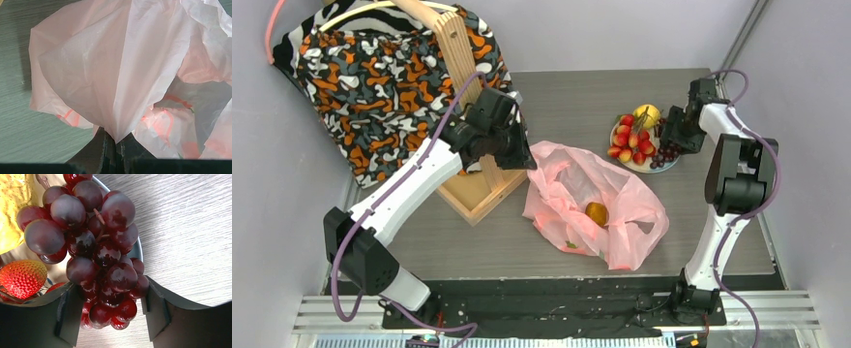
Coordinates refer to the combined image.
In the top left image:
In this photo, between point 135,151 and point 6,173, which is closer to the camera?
point 6,173

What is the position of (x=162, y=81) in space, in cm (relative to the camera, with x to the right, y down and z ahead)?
(2.6, -0.3, 13.0)

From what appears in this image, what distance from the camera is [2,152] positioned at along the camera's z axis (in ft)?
1.075

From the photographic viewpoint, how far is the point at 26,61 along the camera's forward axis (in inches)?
12.11

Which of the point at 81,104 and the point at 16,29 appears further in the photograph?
the point at 16,29

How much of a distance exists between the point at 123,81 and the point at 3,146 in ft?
0.922

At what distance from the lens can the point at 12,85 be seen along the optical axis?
1.008ft

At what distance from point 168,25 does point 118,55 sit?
0.154 ft

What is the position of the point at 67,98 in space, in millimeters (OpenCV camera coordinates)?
(-29, 7, 140)

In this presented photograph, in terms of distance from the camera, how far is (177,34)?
0.145 meters

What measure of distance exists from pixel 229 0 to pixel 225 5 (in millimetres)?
15

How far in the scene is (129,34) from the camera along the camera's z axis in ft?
0.419

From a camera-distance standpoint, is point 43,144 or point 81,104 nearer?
point 81,104

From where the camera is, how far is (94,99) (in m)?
0.125

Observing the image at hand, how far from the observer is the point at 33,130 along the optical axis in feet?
1.123

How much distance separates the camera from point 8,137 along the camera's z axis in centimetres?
32.6

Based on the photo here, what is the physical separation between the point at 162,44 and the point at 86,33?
46mm
